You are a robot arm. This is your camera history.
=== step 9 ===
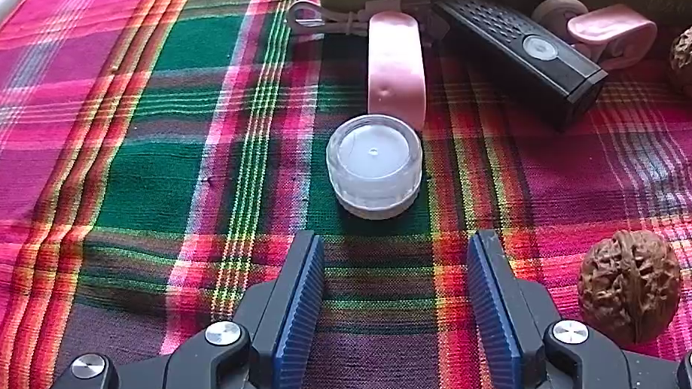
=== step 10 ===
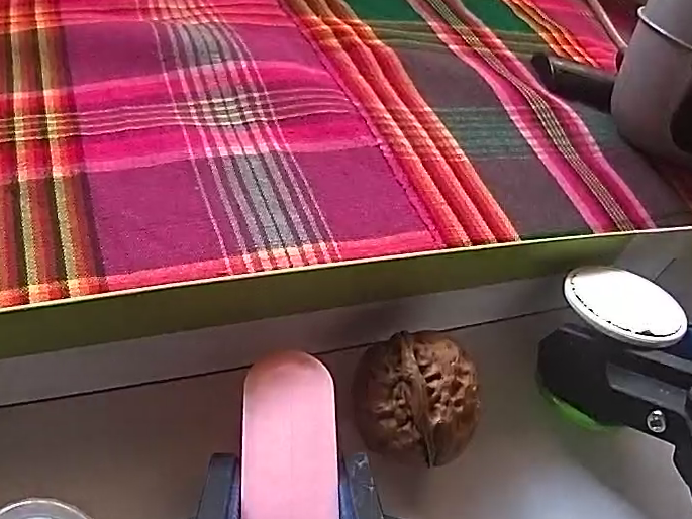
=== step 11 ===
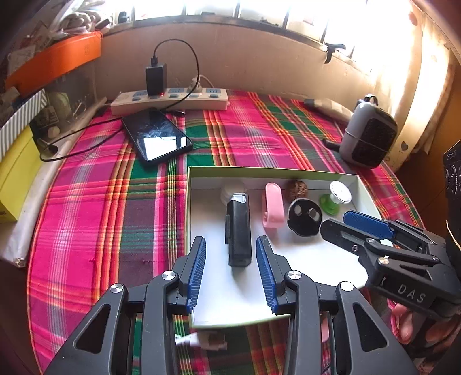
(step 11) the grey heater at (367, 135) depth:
23.4 cm
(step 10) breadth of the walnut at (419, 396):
2.7 cm
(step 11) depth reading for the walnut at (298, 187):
19.4 cm
